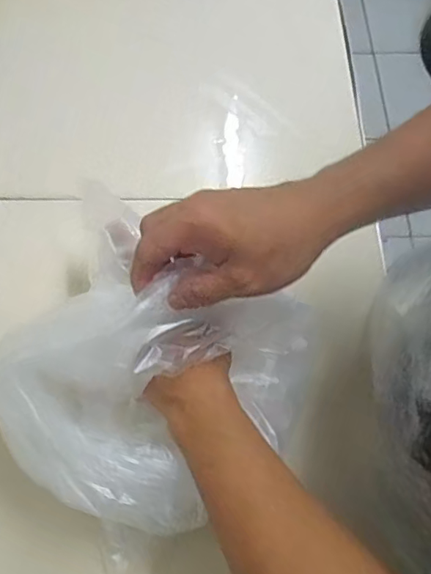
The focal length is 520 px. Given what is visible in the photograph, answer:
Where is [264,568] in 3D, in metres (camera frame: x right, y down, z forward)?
(0.024, 0.155, 0.302)

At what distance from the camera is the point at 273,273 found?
0.339 meters

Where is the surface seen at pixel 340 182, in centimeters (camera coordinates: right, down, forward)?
(7.4, -6.5, 33.6)

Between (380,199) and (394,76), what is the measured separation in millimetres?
1853

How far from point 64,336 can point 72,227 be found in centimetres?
17.5

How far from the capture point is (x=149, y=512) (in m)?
0.384

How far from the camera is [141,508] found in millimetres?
382

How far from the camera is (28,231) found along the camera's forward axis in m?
0.521

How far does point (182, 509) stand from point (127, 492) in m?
0.043

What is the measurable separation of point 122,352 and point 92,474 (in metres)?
0.094

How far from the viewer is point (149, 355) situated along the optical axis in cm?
36.2

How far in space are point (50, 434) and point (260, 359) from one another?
19.6 centimetres

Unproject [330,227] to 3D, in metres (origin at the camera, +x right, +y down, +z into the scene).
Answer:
(0.068, -0.038, 0.338)

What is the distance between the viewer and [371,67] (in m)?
1.838

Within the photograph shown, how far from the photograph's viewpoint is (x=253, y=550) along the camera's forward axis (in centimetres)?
30.8

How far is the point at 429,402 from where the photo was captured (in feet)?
1.055

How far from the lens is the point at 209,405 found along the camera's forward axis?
37.7 centimetres

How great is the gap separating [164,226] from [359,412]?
0.902 ft
